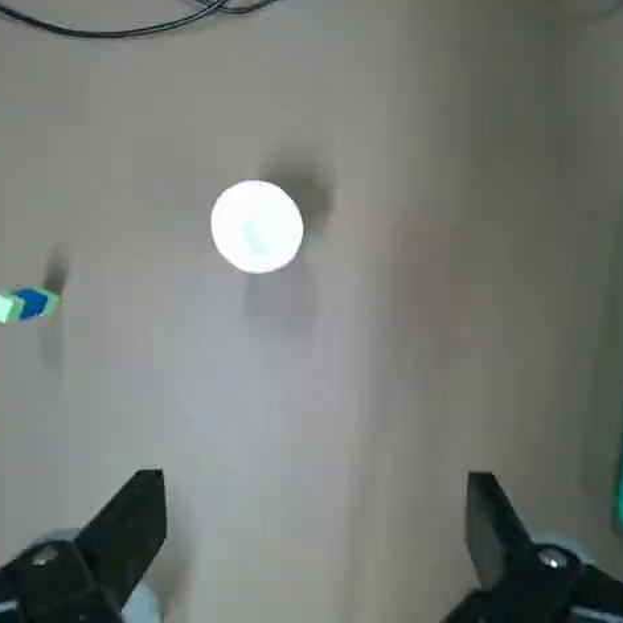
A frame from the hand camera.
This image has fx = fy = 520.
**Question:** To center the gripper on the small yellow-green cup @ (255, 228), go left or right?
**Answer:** Left.

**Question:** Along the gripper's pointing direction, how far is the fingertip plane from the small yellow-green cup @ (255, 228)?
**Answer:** Roughly 278mm.

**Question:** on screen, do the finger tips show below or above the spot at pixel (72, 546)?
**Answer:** Above.

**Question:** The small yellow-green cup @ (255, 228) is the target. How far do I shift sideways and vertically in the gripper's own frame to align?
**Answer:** Left 71mm / up 86mm.

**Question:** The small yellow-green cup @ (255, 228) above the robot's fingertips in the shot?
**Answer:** Yes.

